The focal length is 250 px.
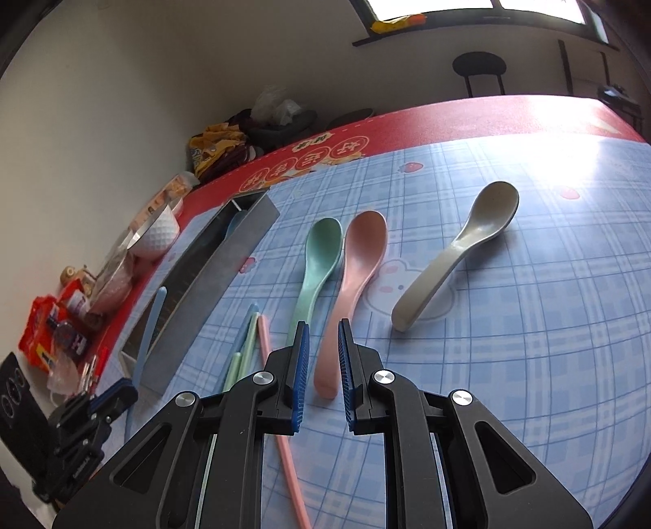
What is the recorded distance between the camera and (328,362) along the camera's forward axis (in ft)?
0.469

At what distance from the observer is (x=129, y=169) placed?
70.3cm

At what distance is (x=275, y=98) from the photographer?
891 millimetres

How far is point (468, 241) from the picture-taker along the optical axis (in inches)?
5.84

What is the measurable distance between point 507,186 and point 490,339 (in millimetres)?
122

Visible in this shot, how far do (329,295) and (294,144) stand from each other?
1.542ft

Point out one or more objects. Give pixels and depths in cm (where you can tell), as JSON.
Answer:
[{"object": "tray", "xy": [219, 277], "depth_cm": 26.1}, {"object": "green spoon", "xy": [317, 261], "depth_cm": 21.3}, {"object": "pink spoon", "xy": [357, 268], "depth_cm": 18.6}, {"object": "beige spoon", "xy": [460, 252], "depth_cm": 14.2}, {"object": "blue chopstick", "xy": [151, 321]}]

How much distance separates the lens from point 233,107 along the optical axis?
1138 millimetres

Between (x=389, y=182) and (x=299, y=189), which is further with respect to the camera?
(x=299, y=189)

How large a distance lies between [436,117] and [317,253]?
330 millimetres

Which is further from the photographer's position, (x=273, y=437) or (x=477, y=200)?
(x=477, y=200)

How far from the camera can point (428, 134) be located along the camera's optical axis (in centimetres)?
30.3

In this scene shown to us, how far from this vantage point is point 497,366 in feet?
0.347

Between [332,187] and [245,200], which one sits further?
[245,200]

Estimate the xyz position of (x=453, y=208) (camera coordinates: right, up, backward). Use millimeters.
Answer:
(116, 54, -194)

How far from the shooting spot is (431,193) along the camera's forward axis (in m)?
0.219

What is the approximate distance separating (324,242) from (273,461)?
178mm

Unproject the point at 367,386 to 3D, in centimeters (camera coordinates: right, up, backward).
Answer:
(1.5, -3.8, -7.5)
